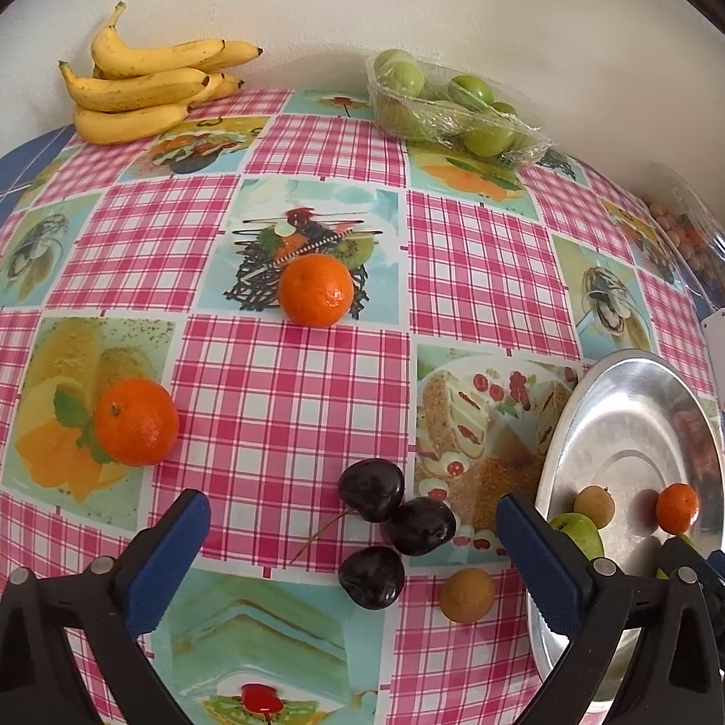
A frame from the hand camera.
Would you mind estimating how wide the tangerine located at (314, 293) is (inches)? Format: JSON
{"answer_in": 1.4}
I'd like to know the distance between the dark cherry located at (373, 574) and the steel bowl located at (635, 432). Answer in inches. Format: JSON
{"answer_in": 8.0}
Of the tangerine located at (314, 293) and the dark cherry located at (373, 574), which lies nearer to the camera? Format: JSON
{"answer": "dark cherry"}
